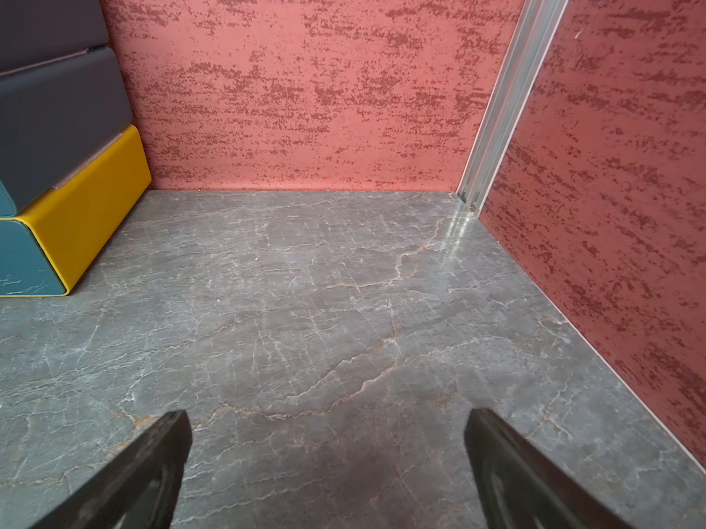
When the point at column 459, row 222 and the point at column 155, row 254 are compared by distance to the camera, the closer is the point at column 155, row 254.
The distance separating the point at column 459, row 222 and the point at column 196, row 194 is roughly 35 centimetres.
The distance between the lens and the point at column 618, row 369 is 33 centimetres.
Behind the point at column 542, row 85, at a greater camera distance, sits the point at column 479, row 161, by 8 centimetres.
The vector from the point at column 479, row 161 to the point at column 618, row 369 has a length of 30 centimetres.
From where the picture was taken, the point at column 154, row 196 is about 36 centimetres away.
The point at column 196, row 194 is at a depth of 38 centimetres.
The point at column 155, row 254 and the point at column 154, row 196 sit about 12 centimetres from each other.
